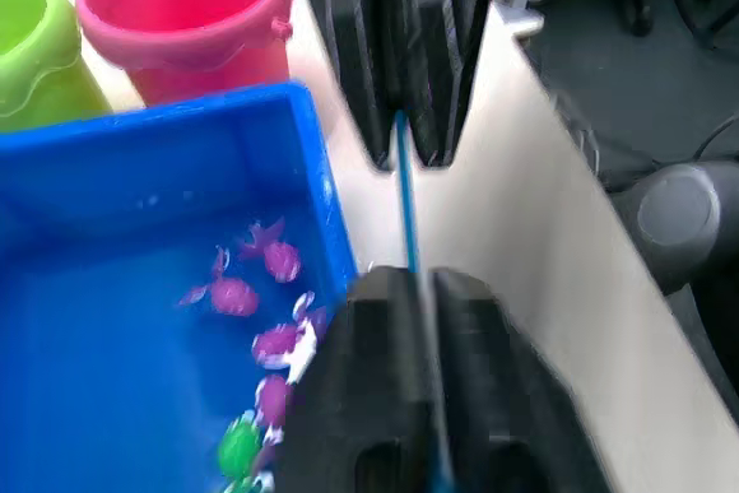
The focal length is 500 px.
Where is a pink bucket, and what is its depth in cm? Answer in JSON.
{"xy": [210, 42], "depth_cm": 24.1}
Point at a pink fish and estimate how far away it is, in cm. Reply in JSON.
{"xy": [282, 257], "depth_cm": 24.6}
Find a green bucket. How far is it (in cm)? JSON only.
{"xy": [49, 87], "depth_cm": 24.2}
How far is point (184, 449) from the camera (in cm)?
21.5
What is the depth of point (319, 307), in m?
0.242
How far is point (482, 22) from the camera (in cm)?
9.6
